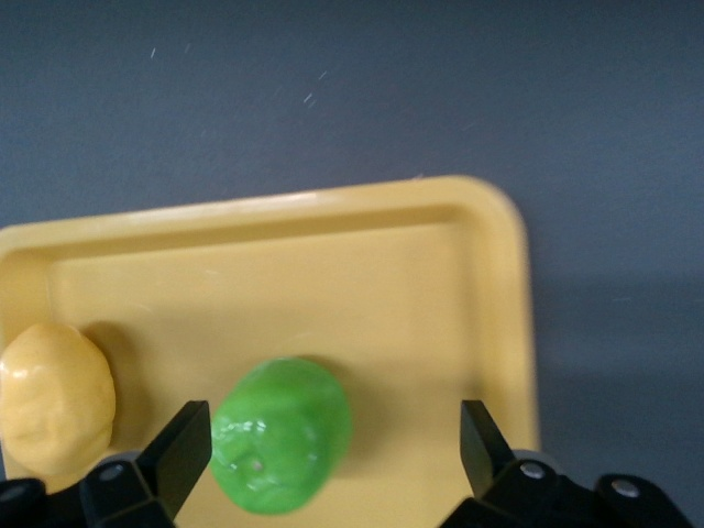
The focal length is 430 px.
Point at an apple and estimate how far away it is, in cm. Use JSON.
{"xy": [281, 435], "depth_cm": 20.1}
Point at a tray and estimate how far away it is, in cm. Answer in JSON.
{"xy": [418, 276], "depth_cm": 25.3}
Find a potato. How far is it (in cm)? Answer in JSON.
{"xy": [55, 402], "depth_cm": 23.6}
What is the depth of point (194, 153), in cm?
26.8
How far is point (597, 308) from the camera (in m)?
0.244
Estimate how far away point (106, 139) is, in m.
0.276
